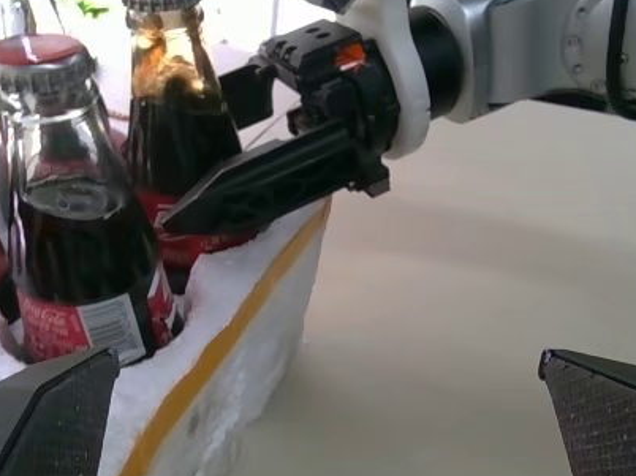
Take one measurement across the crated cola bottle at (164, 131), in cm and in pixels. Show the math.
Physical span ~ 4.2 cm
Edges: (129, 140), (230, 115)
Apparent span = sqrt((230 - 129)**2 + (140 - 115)**2) = 104 px
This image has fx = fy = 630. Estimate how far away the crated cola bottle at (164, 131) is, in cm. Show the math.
Distance = focal length * physical span / apparent span = 630 * 4.2 / 104 = 25.4 cm
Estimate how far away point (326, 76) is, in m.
0.23
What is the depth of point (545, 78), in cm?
24.8
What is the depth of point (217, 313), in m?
0.22
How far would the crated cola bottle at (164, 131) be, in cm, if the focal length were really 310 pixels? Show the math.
Distance = focal length * physical span / apparent span = 310 * 4.2 / 104 = 12.5 cm
